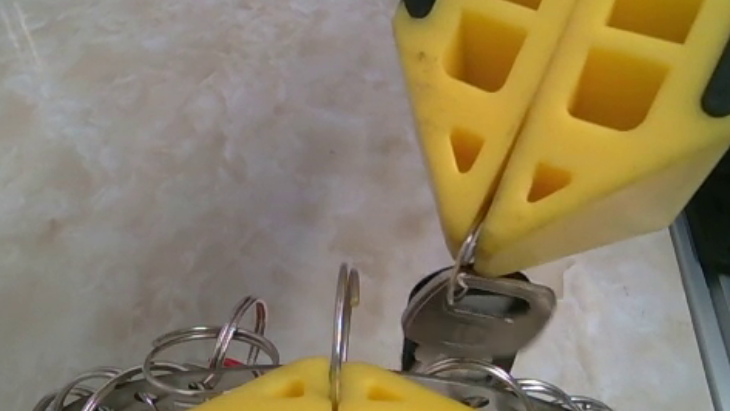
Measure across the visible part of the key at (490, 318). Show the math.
Physical span ≈ 2.8 cm
Endpoints: (408, 306), (544, 327)
Span in pixels = √((544 − 408)² + (327 − 306)²) = 138 px
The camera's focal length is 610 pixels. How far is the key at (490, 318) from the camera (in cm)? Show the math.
Distance = focal length × physical span ÷ span in pixels = 610 × 2.8 ÷ 138 = 12.4 cm
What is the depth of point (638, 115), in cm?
8.7
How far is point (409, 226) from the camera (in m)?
0.36
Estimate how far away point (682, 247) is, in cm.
35.0
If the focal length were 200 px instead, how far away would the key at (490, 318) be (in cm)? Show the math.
Distance = focal length × physical span ÷ span in pixels = 200 × 2.8 ÷ 138 = 4.1 cm
